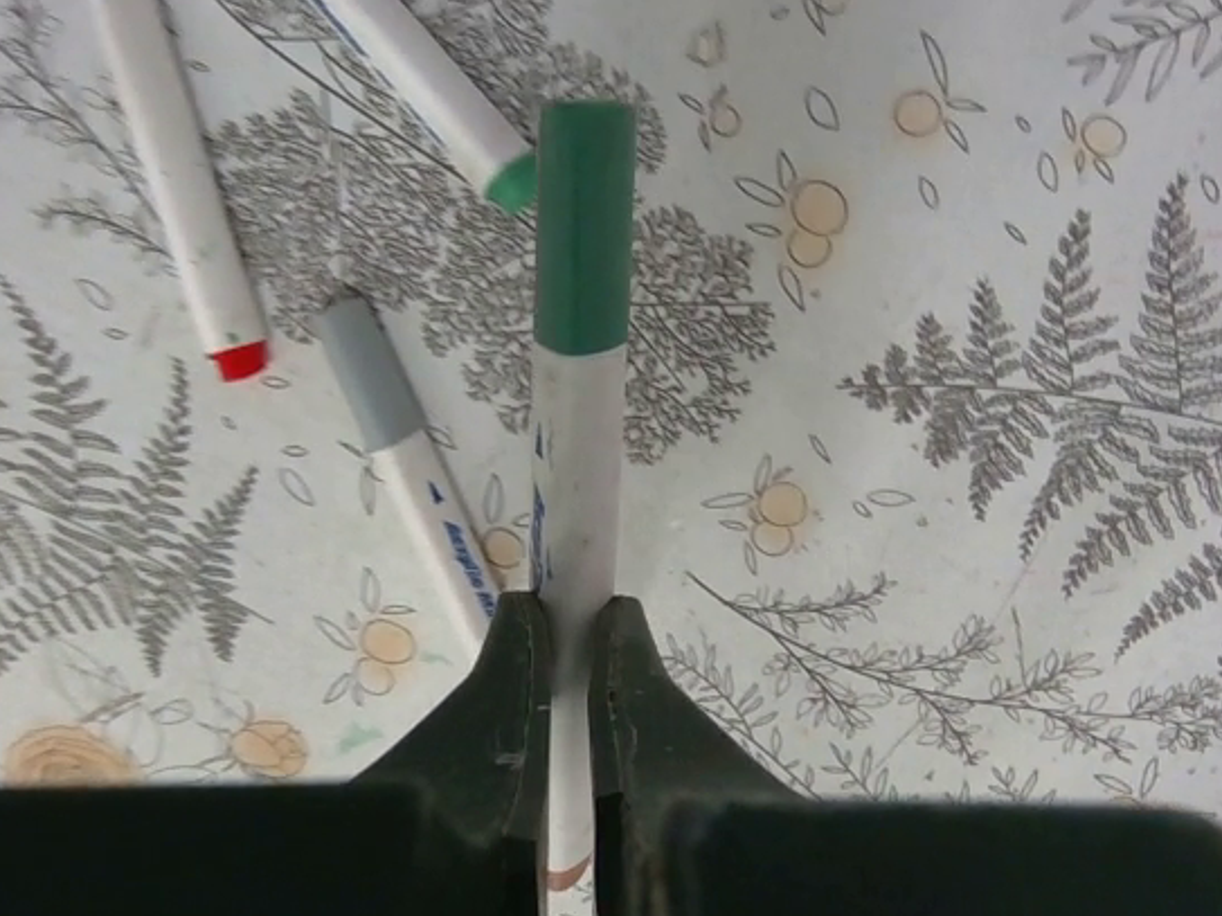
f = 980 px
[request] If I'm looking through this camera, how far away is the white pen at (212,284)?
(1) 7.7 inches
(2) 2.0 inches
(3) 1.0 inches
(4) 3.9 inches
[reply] (1) 7.7 inches
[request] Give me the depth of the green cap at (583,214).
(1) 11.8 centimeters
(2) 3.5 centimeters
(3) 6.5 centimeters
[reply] (1) 11.8 centimeters
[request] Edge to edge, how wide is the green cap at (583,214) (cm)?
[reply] 1.2 centimeters.
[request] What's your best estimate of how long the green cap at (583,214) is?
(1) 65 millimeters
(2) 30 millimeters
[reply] (2) 30 millimeters
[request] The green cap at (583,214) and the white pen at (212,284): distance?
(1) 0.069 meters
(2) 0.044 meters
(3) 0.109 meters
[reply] (3) 0.109 meters
